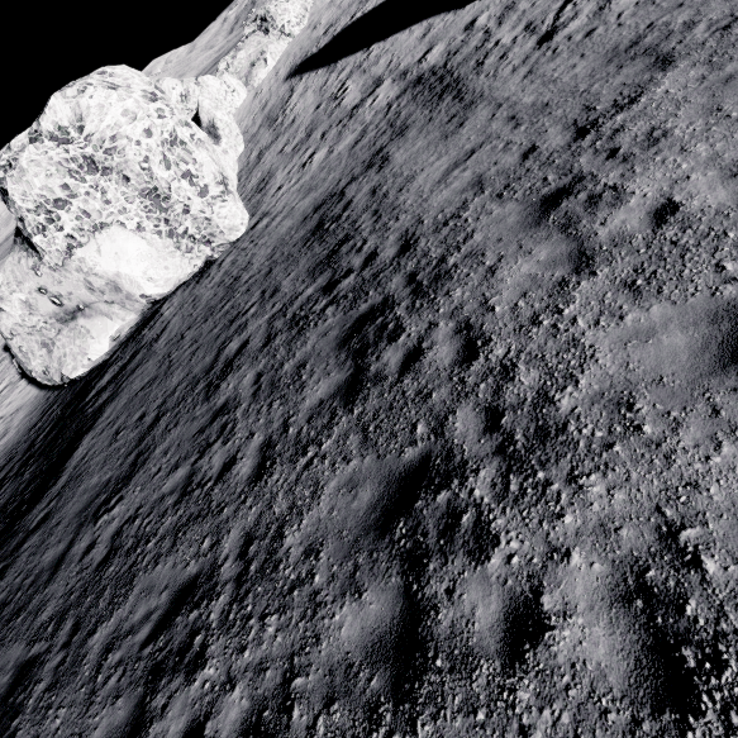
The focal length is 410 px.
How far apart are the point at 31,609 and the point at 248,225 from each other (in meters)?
15.4

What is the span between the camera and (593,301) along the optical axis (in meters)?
5.59

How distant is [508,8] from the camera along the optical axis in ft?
53.9

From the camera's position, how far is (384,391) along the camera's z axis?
666cm

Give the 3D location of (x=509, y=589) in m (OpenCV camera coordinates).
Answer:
(1.34, 2.11, 3.86)

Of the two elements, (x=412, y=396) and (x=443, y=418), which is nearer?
(x=443, y=418)

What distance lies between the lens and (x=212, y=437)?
874 centimetres

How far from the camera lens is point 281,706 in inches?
166

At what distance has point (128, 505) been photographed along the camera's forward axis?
886cm

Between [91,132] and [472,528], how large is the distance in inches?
677

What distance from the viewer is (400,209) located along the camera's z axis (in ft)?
35.5

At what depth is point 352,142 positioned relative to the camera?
55.6 feet

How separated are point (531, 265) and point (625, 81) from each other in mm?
5644

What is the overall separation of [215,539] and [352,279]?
637cm

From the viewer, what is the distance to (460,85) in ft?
47.0

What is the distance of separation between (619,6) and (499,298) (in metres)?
11.2

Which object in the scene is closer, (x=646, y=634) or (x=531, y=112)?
(x=646, y=634)

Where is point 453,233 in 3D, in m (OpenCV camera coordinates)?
(1.77, -2.83, 8.67)

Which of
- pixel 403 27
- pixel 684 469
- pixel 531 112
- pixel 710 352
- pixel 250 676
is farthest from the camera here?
pixel 403 27

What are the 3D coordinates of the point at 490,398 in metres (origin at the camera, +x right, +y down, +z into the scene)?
(1.61, 0.40, 5.43)

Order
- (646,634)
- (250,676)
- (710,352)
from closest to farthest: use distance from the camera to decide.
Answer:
(646,634)
(710,352)
(250,676)

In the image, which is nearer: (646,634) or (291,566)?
(646,634)

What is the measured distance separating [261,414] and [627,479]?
20.8 feet
